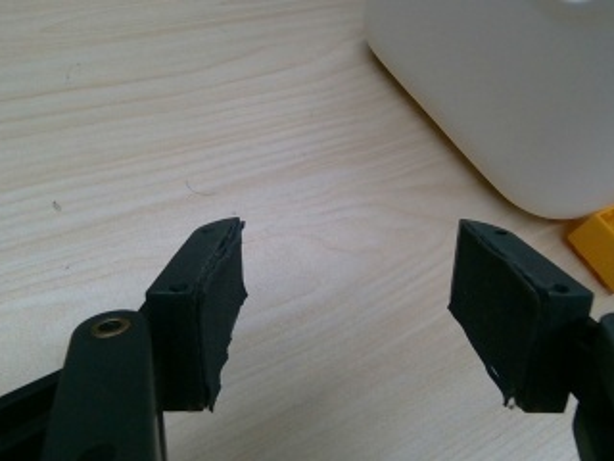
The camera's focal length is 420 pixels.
### distance camera the spot at (474,396)
Round it.
Roughly 15 cm

### Could you figure out which of the spot at (538,152) and the spot at (532,216) is farther away?
The spot at (532,216)

### How far does the camera sit from the spot at (432,112)? Round it.
Roughly 21 cm

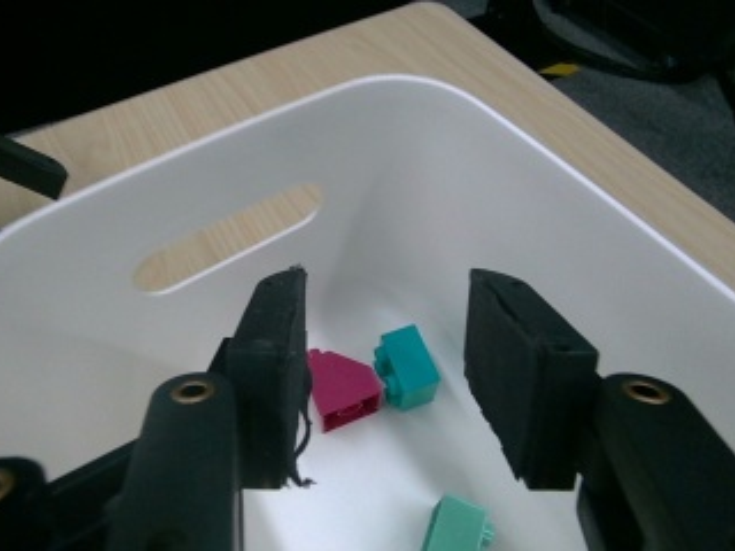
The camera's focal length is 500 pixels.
### distance camera the spot at (731,265)
Round it.
Roughly 33 cm

### Could you figure out which of the spot at (37,138) and the spot at (474,370) is farther away?
The spot at (37,138)

### How far does the camera sit from the spot at (488,143)? Round it.
Roughly 18 cm

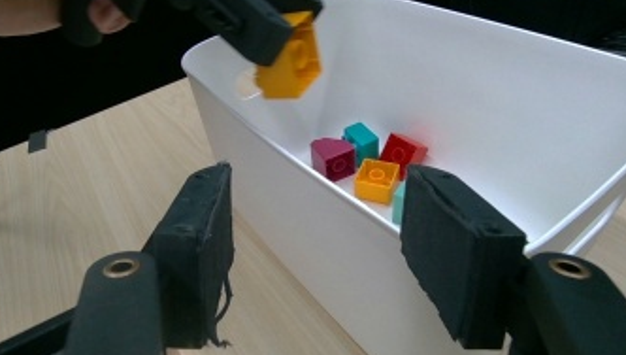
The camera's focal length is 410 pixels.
### distance camera the spot at (63,231)
Round it.
Roughly 37 cm

### Could you figure out which of the spot at (342,233) and the spot at (148,293) is farther away?
The spot at (342,233)

### How far does the camera sit from the spot at (472,276)? Round it.
Roughly 7 cm

